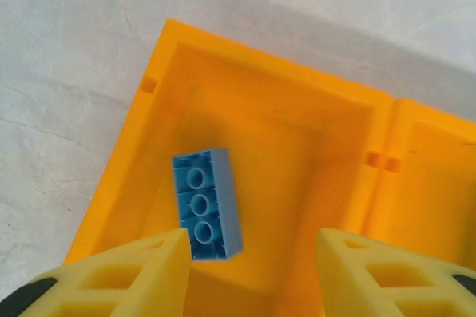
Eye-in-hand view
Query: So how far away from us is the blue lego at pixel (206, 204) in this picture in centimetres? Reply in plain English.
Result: Somewhere near 18.6 centimetres.
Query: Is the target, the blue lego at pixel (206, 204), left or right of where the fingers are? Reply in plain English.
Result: That's left.
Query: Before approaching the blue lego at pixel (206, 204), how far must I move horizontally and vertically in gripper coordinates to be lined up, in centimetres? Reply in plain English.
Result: Move 2.7 centimetres to the left and 5.1 centimetres down.
